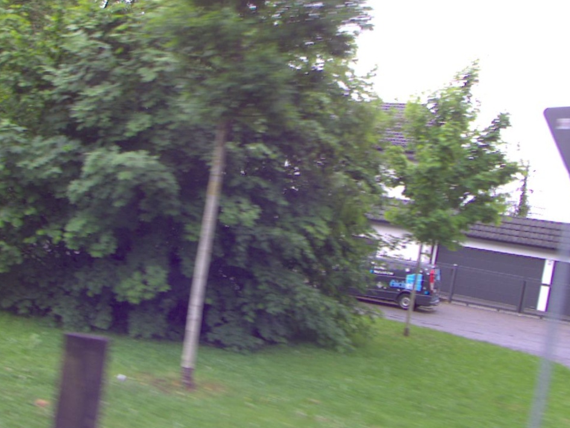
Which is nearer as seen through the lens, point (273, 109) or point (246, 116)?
point (273, 109)

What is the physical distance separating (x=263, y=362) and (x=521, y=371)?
5.93 metres

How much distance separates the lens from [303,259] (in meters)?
10.7

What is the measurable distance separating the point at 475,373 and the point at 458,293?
74.4 feet

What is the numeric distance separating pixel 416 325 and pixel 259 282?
9701mm

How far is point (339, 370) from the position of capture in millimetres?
8758

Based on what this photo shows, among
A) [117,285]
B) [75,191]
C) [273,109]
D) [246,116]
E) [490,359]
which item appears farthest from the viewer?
[490,359]

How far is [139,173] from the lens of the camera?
752 cm

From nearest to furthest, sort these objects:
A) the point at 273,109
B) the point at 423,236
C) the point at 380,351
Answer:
the point at 273,109 < the point at 380,351 < the point at 423,236

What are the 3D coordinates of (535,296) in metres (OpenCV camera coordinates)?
(12.34, 4.02, 31.19)

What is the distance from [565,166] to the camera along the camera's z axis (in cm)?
534

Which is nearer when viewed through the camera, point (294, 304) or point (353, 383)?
point (353, 383)

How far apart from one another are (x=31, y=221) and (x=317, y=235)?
4.85 m

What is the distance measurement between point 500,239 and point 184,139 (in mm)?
26204

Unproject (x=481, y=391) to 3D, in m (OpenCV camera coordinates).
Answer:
(2.75, 2.42, 8.65)

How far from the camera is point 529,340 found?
770 inches

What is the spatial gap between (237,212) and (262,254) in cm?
159

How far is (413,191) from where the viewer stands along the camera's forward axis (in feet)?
48.7

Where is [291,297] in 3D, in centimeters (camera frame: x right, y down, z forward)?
(8, 129, 952)

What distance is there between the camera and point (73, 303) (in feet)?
28.8

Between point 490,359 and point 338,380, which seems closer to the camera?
point 338,380

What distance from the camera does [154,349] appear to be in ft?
26.0

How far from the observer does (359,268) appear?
1215cm
